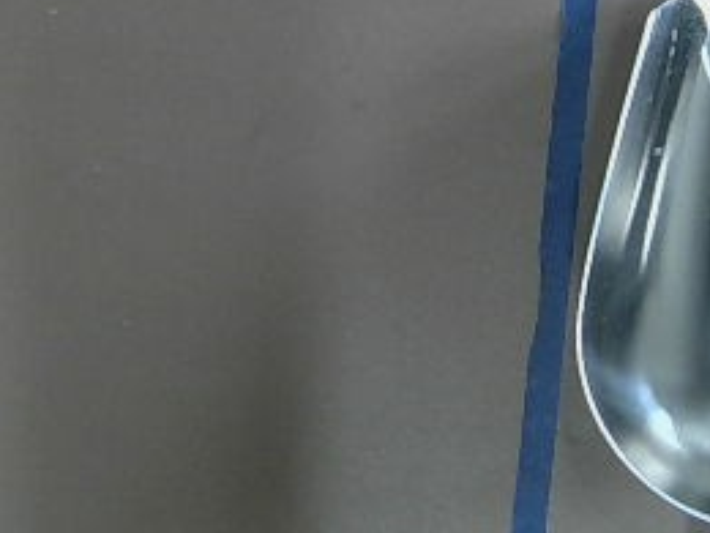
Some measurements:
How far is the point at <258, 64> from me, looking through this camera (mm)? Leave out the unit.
377

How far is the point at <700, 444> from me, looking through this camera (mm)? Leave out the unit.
358

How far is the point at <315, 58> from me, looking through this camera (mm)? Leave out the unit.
375

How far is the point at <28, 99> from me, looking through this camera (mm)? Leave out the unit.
382

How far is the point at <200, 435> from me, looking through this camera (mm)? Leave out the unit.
394

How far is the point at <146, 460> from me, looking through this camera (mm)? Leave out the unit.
396

